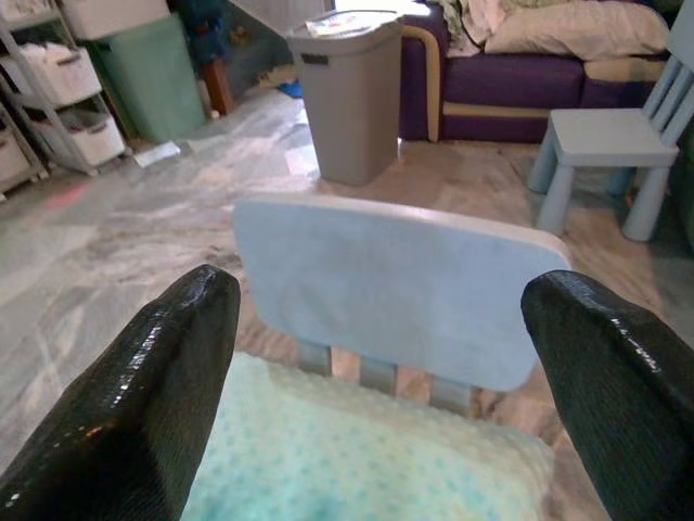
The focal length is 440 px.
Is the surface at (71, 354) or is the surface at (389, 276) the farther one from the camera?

the surface at (71, 354)

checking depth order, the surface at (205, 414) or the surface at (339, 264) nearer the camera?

the surface at (205, 414)

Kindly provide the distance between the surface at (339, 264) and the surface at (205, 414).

38.6cm

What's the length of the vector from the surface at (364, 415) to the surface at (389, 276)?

14.7cm

